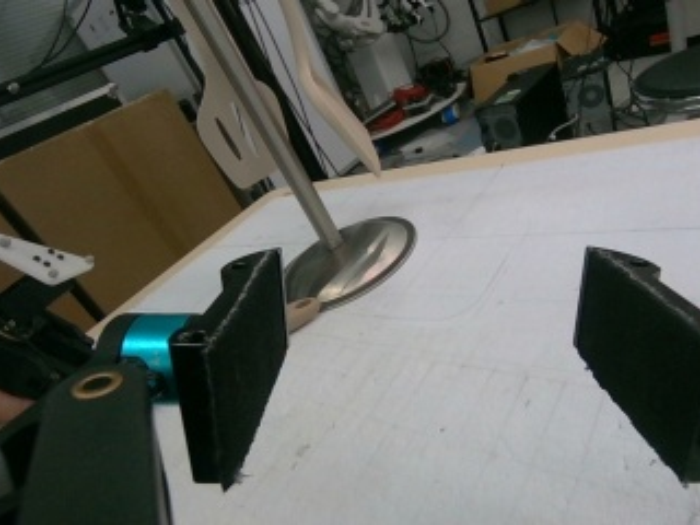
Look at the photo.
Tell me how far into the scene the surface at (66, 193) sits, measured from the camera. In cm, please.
186.6cm
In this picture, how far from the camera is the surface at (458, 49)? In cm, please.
341.5cm
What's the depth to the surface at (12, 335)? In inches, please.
13.2in
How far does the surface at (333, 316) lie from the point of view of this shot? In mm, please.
378mm
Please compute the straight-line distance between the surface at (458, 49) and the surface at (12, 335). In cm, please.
362.3cm
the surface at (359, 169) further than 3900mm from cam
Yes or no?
No
